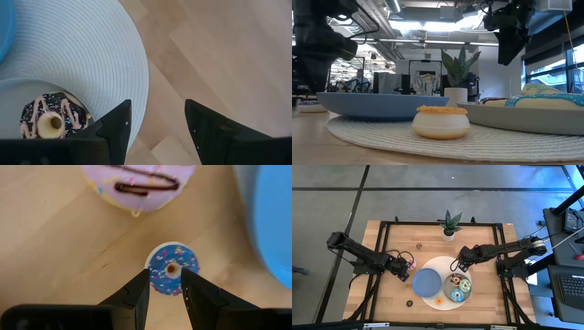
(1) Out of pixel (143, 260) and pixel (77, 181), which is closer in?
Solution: pixel (77, 181)
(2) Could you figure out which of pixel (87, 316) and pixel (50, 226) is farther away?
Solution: pixel (50, 226)
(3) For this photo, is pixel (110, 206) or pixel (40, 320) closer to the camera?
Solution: pixel (40, 320)
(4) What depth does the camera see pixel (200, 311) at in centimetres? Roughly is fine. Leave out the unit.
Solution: 7
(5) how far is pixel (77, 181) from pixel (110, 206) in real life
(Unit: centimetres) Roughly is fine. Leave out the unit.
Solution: 3
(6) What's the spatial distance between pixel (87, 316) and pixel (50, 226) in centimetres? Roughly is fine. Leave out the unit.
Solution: 11
